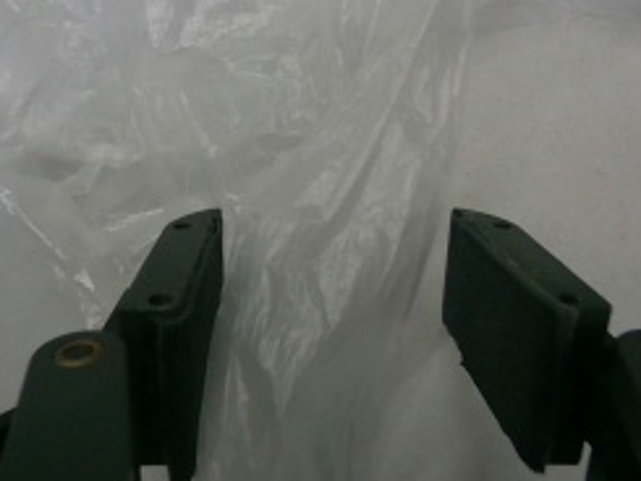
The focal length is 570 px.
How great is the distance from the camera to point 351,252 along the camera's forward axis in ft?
0.33

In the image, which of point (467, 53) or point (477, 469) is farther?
point (467, 53)

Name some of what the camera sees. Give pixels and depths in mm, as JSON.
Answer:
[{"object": "bag", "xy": [312, 202], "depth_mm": 102}]

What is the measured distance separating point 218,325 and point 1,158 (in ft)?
0.18

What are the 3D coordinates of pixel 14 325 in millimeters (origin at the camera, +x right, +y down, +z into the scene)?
(-55, 15, 99)

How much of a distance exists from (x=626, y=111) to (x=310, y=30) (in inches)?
2.83

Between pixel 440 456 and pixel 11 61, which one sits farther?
pixel 11 61

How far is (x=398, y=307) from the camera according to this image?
0.322 feet

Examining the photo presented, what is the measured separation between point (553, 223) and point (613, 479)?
6.4 cm

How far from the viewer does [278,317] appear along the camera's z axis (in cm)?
9.6

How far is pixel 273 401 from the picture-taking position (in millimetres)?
92

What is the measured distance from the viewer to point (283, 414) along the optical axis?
0.09 m

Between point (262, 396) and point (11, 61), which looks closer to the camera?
point (262, 396)

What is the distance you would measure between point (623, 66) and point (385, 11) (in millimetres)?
56

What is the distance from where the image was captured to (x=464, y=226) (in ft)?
0.30

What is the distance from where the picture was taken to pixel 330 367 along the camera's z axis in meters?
0.09

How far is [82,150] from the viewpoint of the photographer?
107 mm

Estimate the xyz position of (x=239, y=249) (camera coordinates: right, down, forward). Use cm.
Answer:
(-1.4, 0.2, 10.0)
